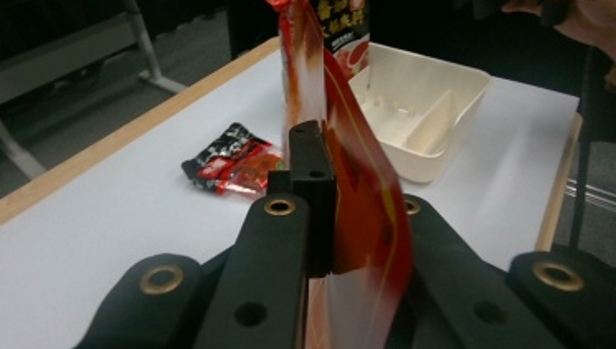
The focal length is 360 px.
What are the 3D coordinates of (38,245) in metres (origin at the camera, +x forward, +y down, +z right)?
(0.383, 0.078, -0.296)

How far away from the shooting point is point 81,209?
0.420 metres

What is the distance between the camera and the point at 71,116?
1761mm

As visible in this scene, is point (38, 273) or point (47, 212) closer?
point (38, 273)

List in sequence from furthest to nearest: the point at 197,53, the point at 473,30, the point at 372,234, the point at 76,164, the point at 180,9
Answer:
the point at 180,9 > the point at 197,53 > the point at 473,30 > the point at 76,164 > the point at 372,234

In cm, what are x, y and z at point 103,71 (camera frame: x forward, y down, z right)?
(209.7, -61.7, -123.4)

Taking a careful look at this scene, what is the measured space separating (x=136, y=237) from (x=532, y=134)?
0.519 m

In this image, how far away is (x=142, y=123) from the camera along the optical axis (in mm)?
574

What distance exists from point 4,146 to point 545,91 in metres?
1.901

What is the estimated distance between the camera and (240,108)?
56.5cm

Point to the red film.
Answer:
(359, 207)

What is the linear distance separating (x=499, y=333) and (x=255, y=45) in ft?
5.753

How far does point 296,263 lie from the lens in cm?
6.2

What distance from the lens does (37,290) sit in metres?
0.343

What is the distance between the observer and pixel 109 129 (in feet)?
5.482

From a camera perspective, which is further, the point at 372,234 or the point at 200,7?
the point at 200,7

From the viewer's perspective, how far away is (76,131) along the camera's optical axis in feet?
5.466

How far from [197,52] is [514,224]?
2.201 m
